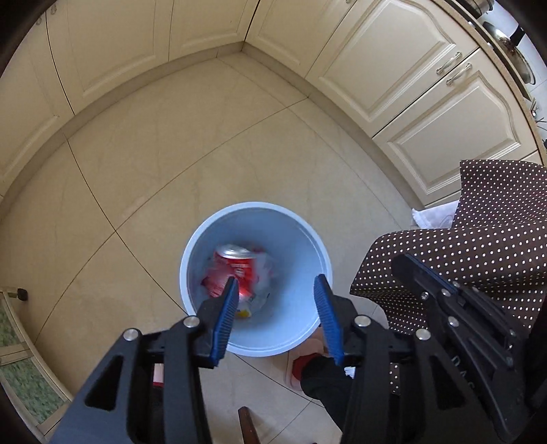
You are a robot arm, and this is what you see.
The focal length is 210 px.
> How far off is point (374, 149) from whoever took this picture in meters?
0.831 m
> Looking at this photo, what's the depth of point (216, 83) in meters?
0.709 m
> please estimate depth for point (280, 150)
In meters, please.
0.712 m
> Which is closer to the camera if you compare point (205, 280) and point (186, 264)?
Point (186, 264)
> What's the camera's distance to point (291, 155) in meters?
0.722 m
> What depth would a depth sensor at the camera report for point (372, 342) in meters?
0.066 m
